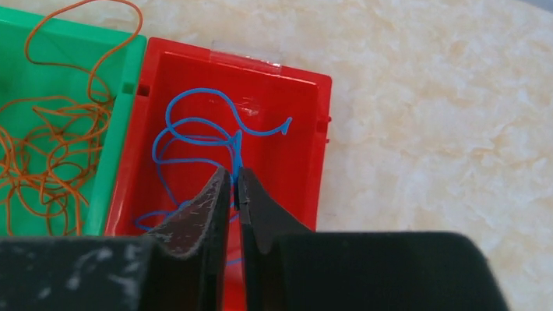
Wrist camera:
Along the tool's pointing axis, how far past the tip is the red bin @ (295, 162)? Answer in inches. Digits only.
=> 1.9
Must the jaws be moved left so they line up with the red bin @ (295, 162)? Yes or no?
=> No
